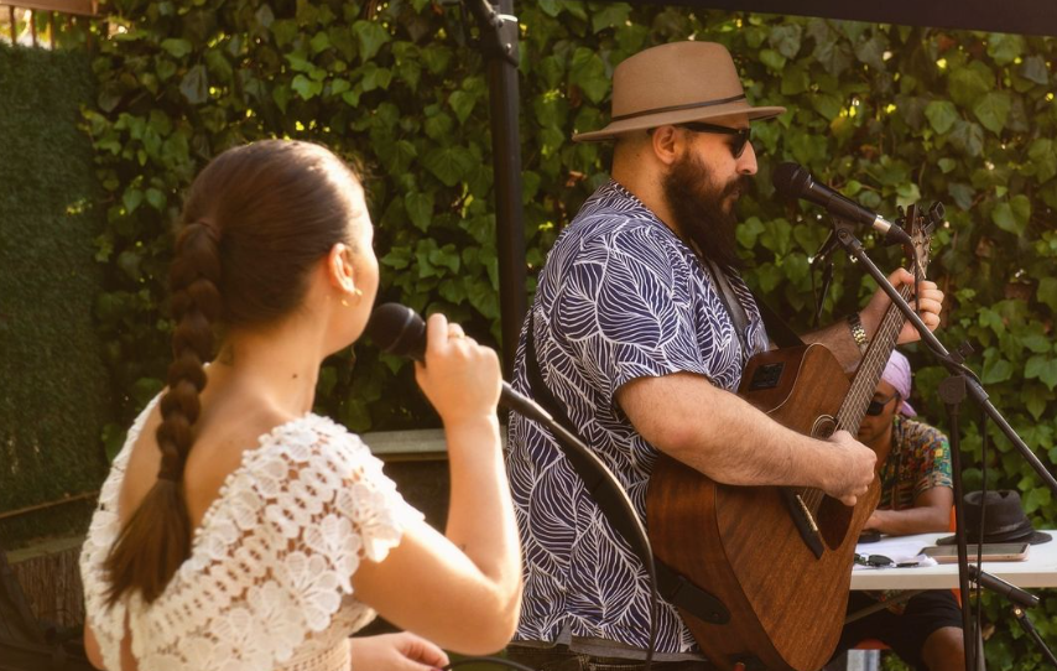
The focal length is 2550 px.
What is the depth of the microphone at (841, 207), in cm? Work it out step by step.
Edges: (779, 164), (908, 243)
Physical size across the line of sight ≈ 33.5 cm
Apparent size = √((908 − 779)² + (243 − 164)²) = 151 px
Depth = focal length × physical size ÷ apparent size = 2550 × 33.5 ÷ 151 = 565.7 cm
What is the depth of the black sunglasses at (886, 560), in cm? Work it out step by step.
Edges: (854, 560), (919, 562)
Physical size across the line of sight ≈ 16.0 cm
Apparent size = √((919 − 854)² + (562 − 560)²) = 65 px
Depth = focal length × physical size ÷ apparent size = 2550 × 16.0 ÷ 65 = 627.7 cm
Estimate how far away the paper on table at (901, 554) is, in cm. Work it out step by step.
Edges: (855, 563), (932, 557)
Physical size across the line of sight ≈ 20.5 cm
Apparent size = √((932 − 855)² + (563 − 557)²) = 77 px
Depth = focal length × physical size ÷ apparent size = 2550 × 20.5 ÷ 77 = 678.9 cm
